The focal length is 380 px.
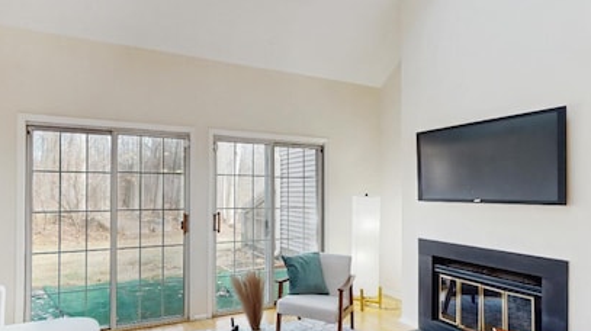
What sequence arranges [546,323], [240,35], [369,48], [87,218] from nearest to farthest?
1. [546,323]
2. [87,218]
3. [240,35]
4. [369,48]

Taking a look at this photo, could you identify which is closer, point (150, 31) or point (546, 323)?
point (546, 323)

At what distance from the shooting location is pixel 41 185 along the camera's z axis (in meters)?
3.25

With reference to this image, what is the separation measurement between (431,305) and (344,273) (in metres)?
0.86

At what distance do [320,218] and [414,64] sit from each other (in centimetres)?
204

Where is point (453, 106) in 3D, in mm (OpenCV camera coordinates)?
(1387, -512, 3635)

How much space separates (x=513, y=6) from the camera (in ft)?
10.6

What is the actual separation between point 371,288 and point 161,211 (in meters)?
2.65

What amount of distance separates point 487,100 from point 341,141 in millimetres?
1955

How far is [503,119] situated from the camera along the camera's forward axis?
3156mm

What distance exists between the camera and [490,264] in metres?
3.25

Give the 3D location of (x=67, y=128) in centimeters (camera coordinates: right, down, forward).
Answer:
(-215, -35, 338)

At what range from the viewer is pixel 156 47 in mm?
3821

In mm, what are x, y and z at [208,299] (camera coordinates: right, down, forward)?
(-960, 1466, 3965)

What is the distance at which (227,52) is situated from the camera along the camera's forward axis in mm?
4156

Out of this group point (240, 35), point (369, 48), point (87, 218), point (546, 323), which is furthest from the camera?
point (369, 48)

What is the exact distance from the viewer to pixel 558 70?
2.93 metres

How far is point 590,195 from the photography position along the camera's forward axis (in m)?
2.71

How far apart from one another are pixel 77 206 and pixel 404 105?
342 cm

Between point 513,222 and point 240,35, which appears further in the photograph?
point 240,35

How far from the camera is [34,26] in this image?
3255mm

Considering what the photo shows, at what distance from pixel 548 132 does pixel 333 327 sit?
2.51 meters

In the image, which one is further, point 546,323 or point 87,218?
point 87,218
